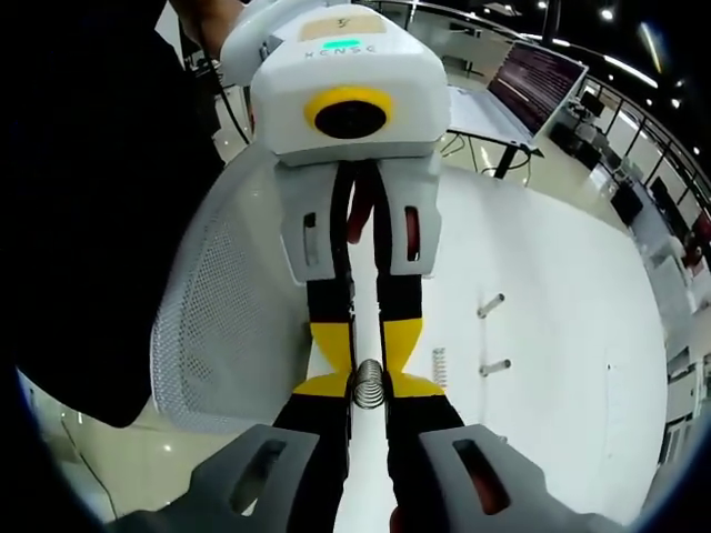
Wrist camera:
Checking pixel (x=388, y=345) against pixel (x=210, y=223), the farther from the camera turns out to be pixel (x=210, y=223).
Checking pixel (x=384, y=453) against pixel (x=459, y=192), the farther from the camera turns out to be pixel (x=459, y=192).
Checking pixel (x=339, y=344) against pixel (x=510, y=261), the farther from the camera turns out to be pixel (x=510, y=261).
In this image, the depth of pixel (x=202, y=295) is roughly 187mm.
